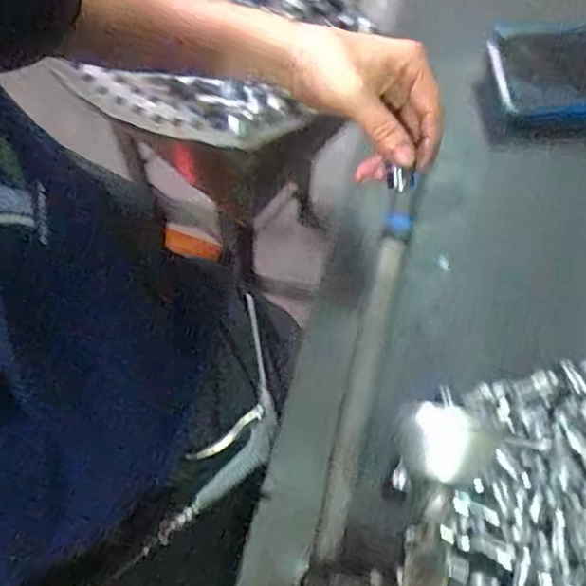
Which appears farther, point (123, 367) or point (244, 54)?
point (123, 367)

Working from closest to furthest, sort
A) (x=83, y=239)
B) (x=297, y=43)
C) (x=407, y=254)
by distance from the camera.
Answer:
(x=297, y=43), (x=407, y=254), (x=83, y=239)

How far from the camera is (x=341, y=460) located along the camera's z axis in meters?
0.468

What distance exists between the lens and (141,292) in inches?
23.00

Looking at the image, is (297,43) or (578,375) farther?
(578,375)

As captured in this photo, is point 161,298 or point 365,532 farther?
point 161,298

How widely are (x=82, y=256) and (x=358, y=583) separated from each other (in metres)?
0.359

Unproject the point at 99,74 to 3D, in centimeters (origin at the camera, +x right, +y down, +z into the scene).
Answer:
(-19.2, -21.6, 61.2)

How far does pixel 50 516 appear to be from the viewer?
51.8 cm

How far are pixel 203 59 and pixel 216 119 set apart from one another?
0.589ft

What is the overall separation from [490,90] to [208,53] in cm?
27.2

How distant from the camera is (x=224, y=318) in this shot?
60.8cm

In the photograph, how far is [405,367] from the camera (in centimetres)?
48.1

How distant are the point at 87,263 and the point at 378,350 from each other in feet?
0.901

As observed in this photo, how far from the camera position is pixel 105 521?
53.1cm

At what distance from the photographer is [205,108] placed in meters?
0.609

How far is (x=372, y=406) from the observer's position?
18.83 inches

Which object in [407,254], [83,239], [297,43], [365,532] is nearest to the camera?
[297,43]

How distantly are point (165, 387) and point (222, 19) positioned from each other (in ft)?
1.071

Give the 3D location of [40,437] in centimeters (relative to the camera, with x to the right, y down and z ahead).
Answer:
(-21.7, 12.4, 53.0)

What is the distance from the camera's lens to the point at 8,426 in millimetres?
521

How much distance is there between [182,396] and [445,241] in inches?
10.92

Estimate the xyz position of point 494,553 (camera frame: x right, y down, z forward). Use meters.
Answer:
(0.141, 0.183, 0.434)
